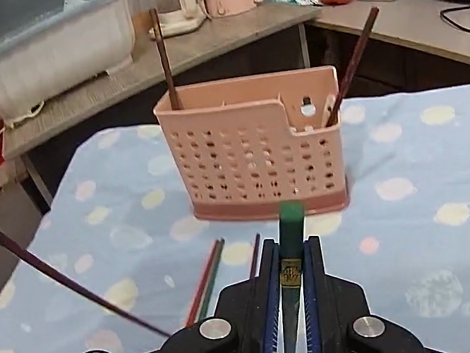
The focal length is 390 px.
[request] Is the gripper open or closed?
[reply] Closed on a chopstick
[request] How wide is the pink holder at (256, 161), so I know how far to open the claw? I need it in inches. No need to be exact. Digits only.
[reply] 7
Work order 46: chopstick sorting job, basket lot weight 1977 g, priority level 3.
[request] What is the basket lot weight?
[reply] The basket lot weight is 1977 g.
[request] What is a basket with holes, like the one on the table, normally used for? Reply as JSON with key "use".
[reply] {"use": "holding and draining utensils such as chopsticks"}
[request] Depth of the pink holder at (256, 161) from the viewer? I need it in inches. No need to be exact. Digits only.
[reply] 16
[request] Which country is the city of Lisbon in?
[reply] Lisbon is in Portugal.
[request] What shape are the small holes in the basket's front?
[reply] Round
